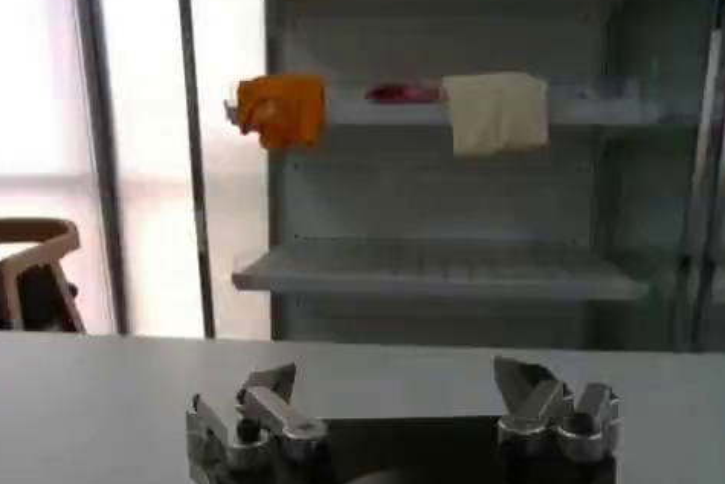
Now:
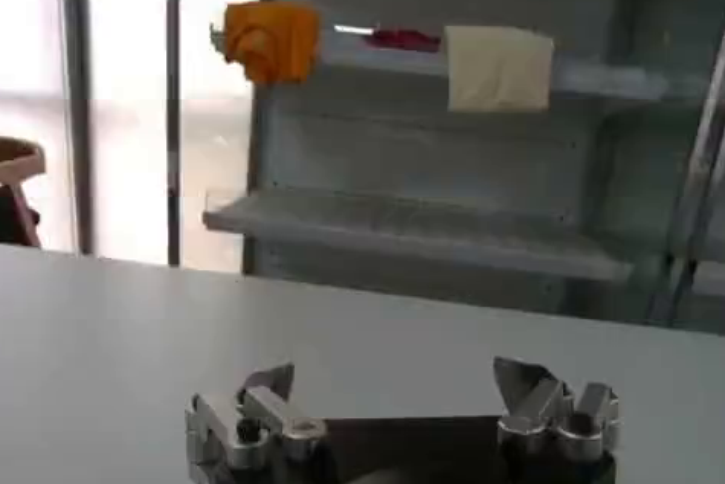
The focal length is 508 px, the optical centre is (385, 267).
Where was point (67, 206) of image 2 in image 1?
[102, 278]
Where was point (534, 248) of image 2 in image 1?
[551, 276]
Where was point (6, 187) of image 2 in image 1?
[47, 265]
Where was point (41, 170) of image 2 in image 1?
[77, 245]
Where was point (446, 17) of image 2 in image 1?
[442, 65]
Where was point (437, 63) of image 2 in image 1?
[438, 114]
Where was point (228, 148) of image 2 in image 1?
[248, 208]
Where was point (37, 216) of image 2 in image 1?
[75, 290]
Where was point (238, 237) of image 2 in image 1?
[265, 295]
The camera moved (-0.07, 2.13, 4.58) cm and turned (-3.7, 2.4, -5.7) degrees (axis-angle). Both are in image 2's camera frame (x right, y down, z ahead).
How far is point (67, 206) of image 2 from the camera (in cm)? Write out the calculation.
Same point in image 1: (102, 278)
Lens distortion: small
Without the rotation = (102, 278) rotated by (3.7, -2.4, 5.7) degrees = (75, 215)
Disparity in y = 215 - 206 = 9 px, too small to triangulate
Depth: about 177.8 cm
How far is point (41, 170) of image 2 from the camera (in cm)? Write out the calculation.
Same point in image 1: (77, 245)
Lens distortion: small
Without the rotation = (77, 245) rotated by (3.7, -2.4, 5.7) degrees = (50, 178)
Disparity in x = 50 - 41 = 9 px, too small to triangulate
Depth: about 152.8 cm
